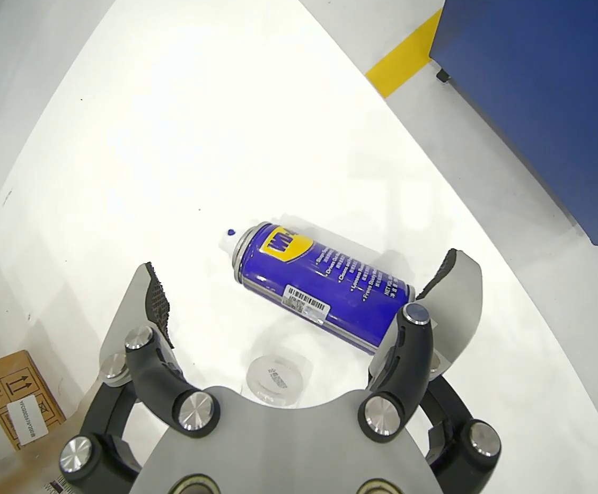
distant one of the spot at column 40, row 438, the spot at column 99, row 112 ... the spot at column 40, row 438
the spot at column 230, row 306 depth ... 197 mm
the spot at column 419, row 288 depth (from camera) ... 155 mm
the spot at column 232, row 388 z distance from camera ... 208 mm
far object the spot at column 95, row 289 vs the spot at column 139, row 57 ... the spot at column 95, row 289
line length the spot at column 99, row 112 to the spot at column 230, row 306 ... 204 mm
